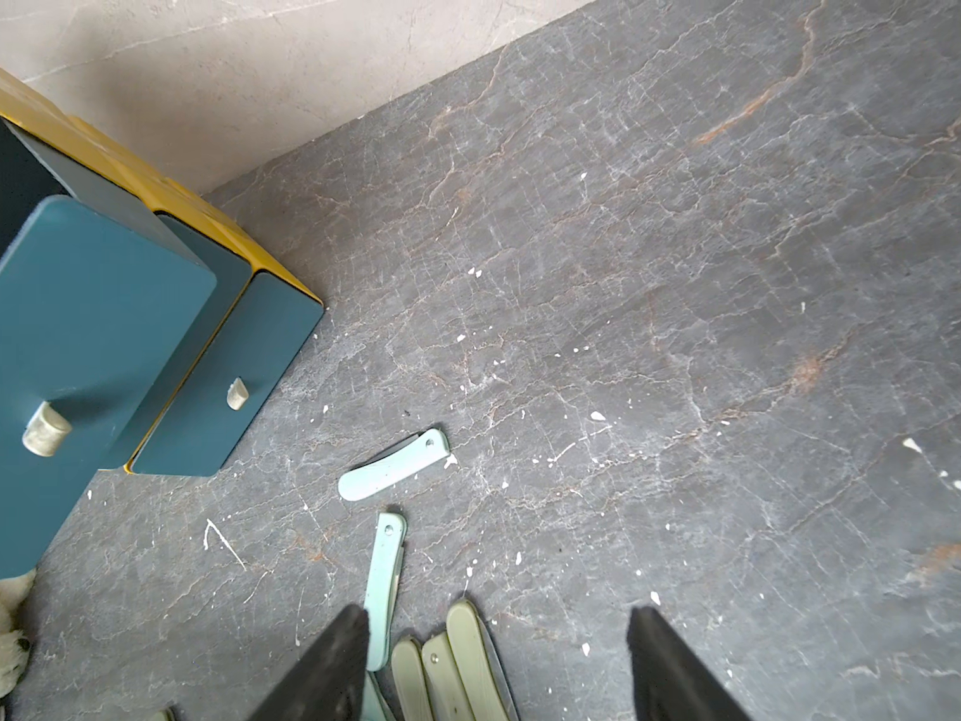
Measuring x from the photo's centre, increasing to the right, is the pale tab handle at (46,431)'s horizontal error positive or negative?
=> Negative.
With x increasing rightward, is the step dx from the pale tab handle to the image centre positive?
=> Yes.
